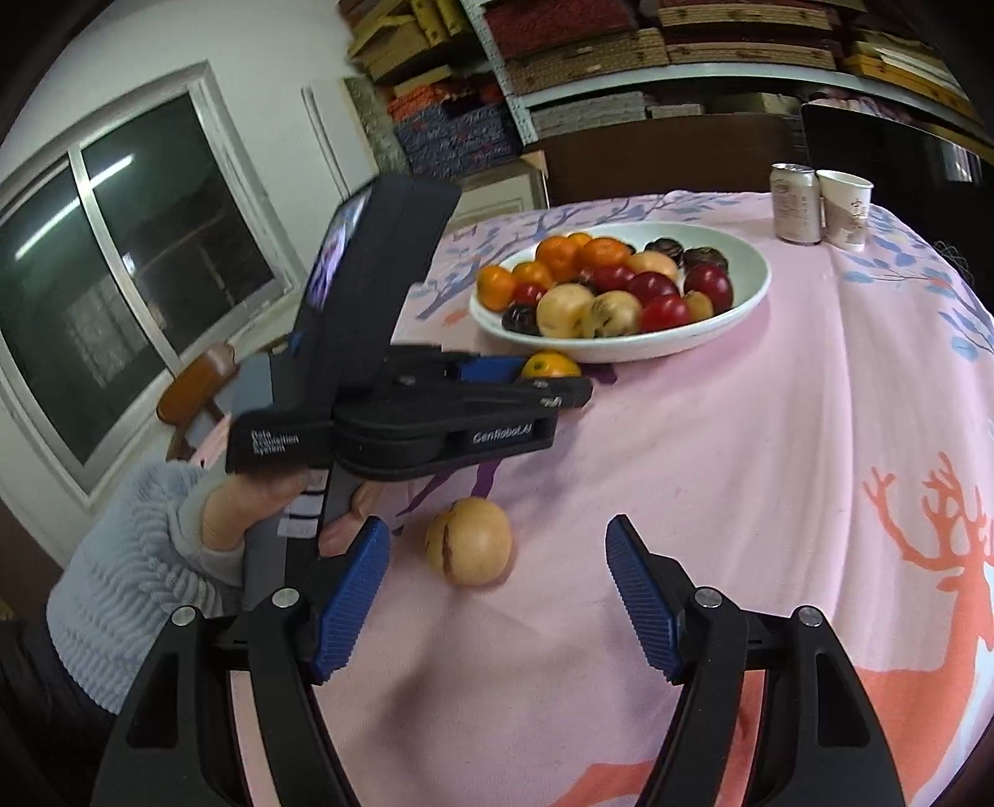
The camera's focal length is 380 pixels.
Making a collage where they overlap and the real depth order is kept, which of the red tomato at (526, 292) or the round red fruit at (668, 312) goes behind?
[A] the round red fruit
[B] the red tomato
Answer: [B] the red tomato
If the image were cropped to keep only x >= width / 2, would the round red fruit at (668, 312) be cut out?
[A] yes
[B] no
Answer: [B] no
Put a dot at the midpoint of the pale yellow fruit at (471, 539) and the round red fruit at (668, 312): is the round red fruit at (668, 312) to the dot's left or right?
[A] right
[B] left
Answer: [A] right
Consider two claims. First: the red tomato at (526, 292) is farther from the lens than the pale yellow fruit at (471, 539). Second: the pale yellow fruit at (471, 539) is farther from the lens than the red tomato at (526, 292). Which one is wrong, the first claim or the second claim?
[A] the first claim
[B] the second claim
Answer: [B] the second claim
